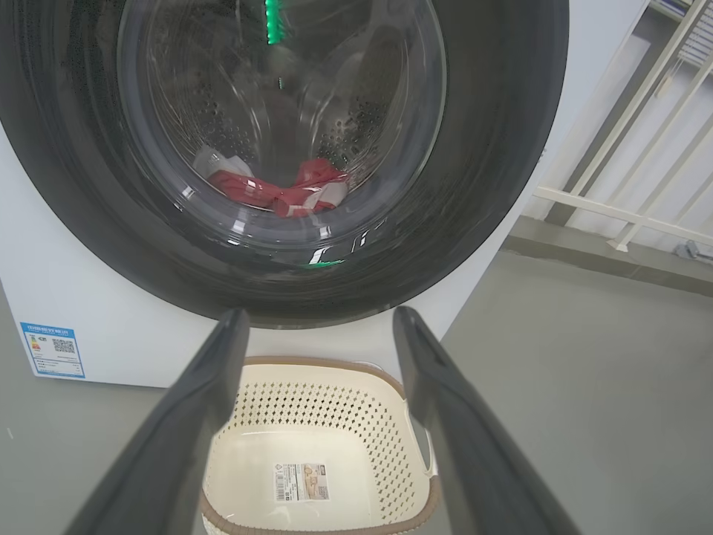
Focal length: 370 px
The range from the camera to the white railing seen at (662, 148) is 126.6 centimeters.
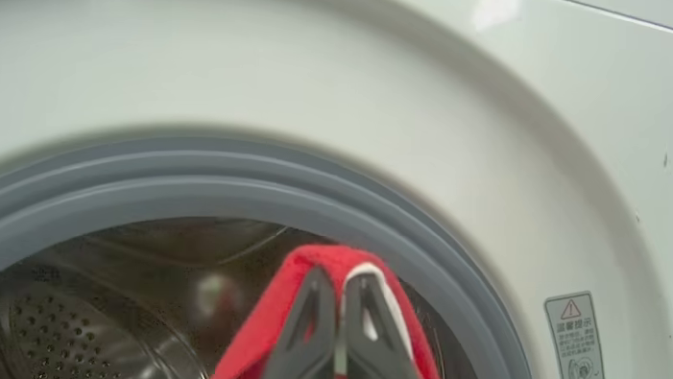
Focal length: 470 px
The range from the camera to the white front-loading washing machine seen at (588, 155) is 18.6 centimeters.
